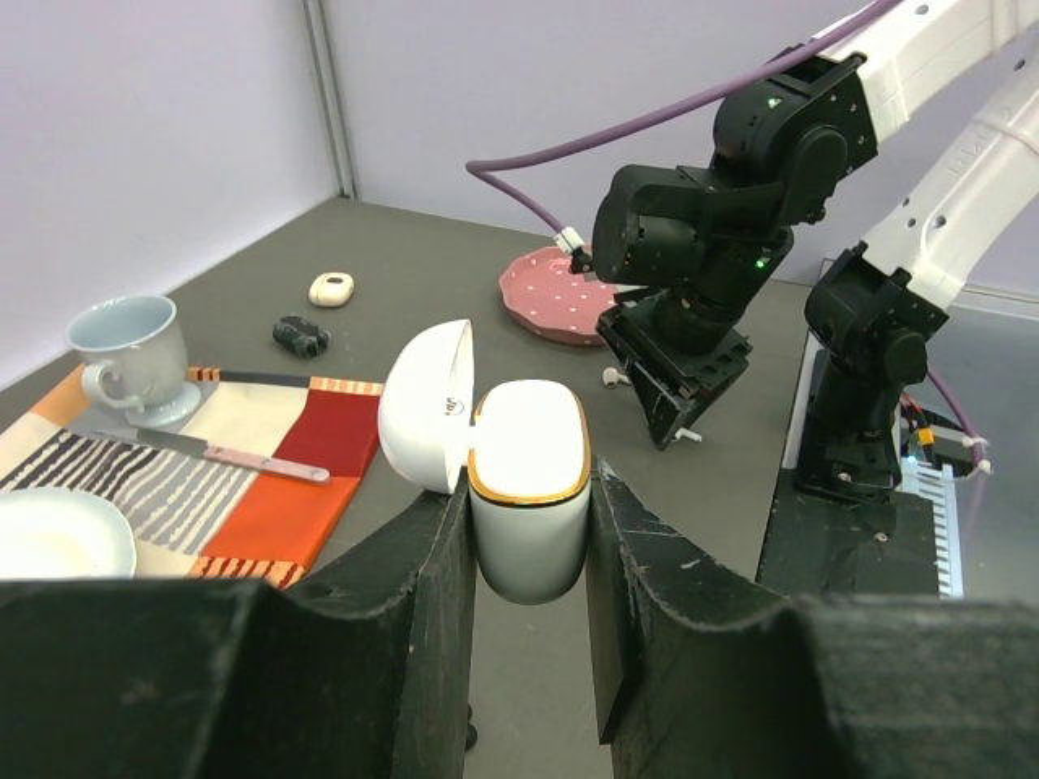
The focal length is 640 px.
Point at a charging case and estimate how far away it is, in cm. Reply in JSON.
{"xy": [525, 450], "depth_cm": 11.8}
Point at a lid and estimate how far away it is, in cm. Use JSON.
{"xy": [427, 393], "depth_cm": 11.3}
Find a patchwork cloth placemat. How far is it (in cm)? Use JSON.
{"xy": [203, 518], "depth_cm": 48.3}
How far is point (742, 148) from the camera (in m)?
0.363
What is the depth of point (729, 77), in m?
0.713
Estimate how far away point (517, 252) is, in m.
0.824
